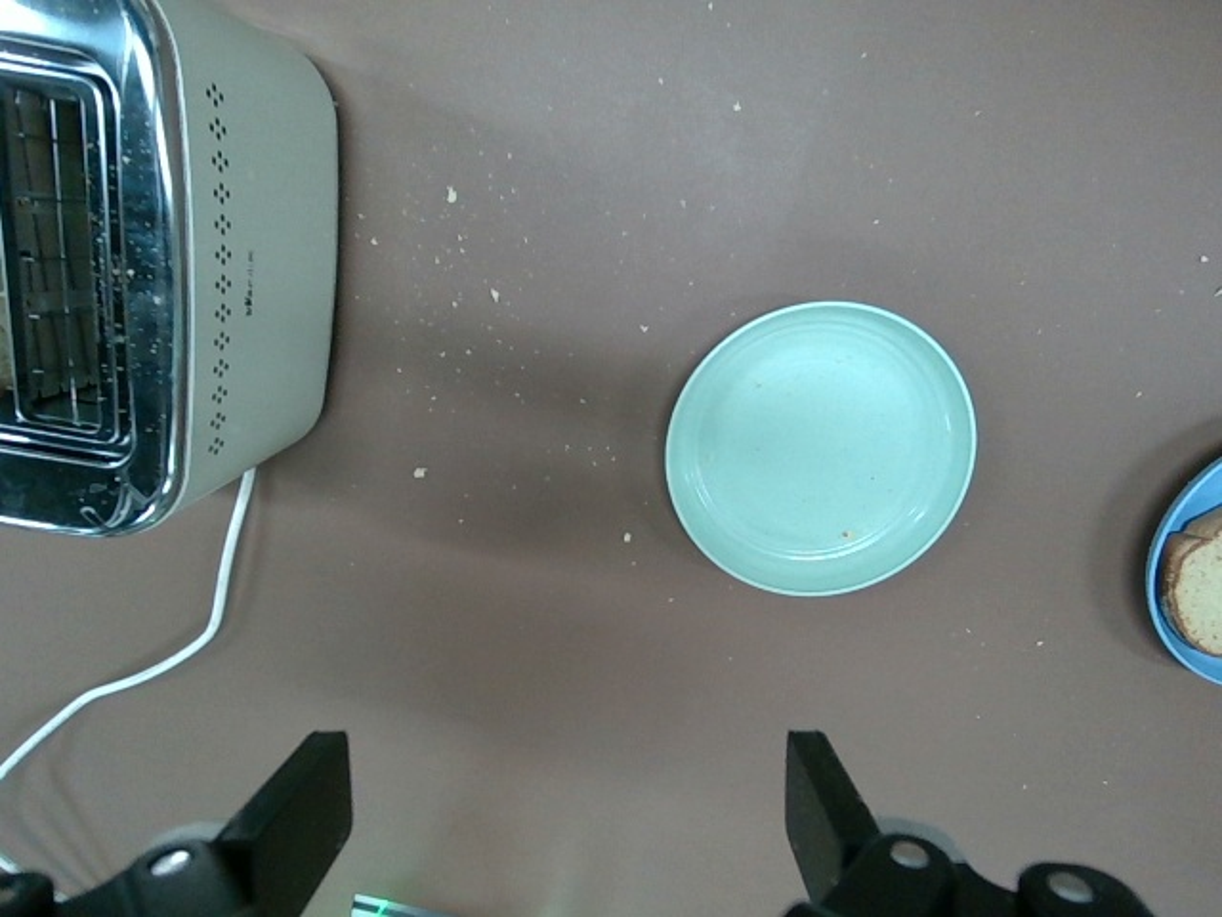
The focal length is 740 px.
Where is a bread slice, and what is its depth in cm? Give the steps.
Pixel: (1194, 549)
Endpoints: (1192, 522), (1192, 644)
Size in pixels = 644 - 522 = 122 px
Actual size ≈ 8.6 cm
Distance from the camera = focal length · actual size / size in pixels = 740 · 8.6 / 122 = 52.2 cm
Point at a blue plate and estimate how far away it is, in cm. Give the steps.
Pixel: (821, 440)
Endpoints: (667, 448), (974, 448)
Size in pixels = 974 - 667 = 307 px
Actual size ≈ 19.7 cm
Distance from the camera = focal length · actual size / size in pixels = 740 · 19.7 / 307 = 47.5 cm
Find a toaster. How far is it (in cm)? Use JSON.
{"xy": [172, 161], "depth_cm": 29.1}
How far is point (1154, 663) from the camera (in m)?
0.538
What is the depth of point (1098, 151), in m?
0.436
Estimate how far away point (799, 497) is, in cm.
50.5
